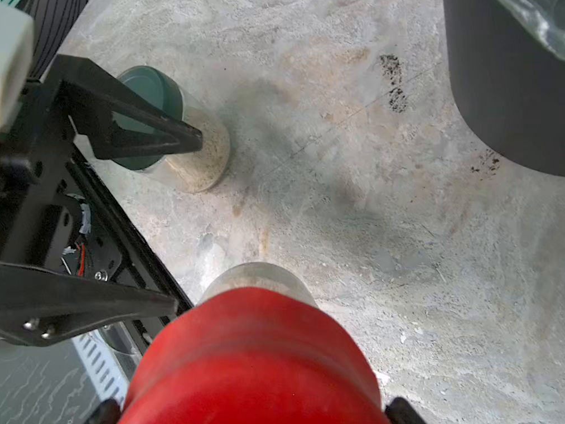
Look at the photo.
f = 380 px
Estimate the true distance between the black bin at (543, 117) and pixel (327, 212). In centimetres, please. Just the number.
16.8
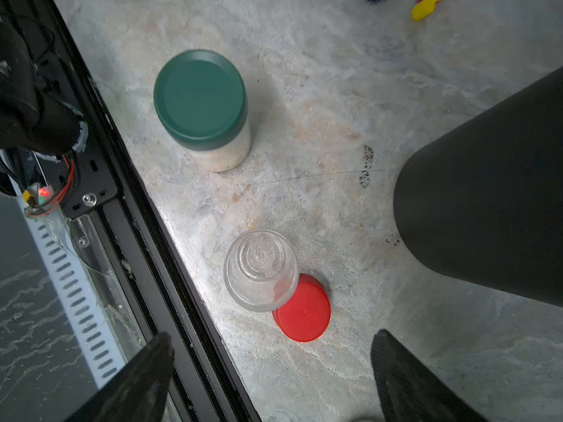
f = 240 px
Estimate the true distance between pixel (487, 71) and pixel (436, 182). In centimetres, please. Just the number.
25.3
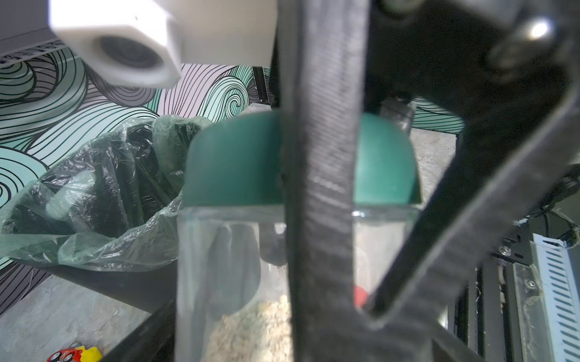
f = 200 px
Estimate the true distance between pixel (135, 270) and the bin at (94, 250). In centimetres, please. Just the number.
3.3
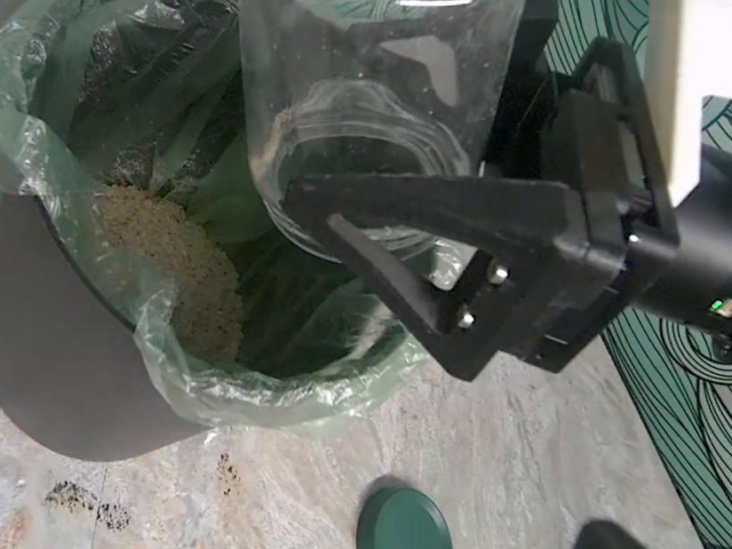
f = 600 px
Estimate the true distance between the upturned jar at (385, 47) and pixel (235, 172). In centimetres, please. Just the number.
23.8
